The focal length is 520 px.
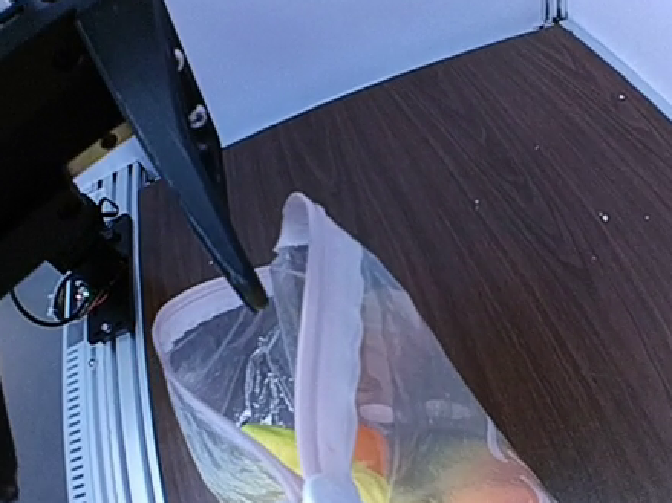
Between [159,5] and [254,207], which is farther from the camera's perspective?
[254,207]

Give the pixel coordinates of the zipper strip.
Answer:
(323,361)

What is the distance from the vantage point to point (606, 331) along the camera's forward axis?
1.403ft

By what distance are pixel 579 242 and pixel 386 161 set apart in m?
0.252

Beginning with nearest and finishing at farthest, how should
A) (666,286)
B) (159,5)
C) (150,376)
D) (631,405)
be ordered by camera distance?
(159,5)
(631,405)
(666,286)
(150,376)

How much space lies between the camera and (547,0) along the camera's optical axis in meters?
0.738

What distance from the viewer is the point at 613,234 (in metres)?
0.482

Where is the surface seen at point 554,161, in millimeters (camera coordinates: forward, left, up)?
(557, -250, 107)

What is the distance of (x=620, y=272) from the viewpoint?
0.456 meters

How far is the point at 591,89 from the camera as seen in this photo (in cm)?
61.2

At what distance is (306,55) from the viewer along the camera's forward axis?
2.354ft

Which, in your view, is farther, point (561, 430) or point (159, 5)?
point (561, 430)

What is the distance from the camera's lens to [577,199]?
0.519 meters

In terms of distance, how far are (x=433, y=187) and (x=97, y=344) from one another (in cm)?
44.6

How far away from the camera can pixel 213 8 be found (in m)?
0.624

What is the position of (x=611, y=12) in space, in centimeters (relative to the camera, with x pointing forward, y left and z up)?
(62.1, -38.6, 35.2)

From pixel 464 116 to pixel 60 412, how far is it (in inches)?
24.47

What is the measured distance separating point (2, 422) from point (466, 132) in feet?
1.961
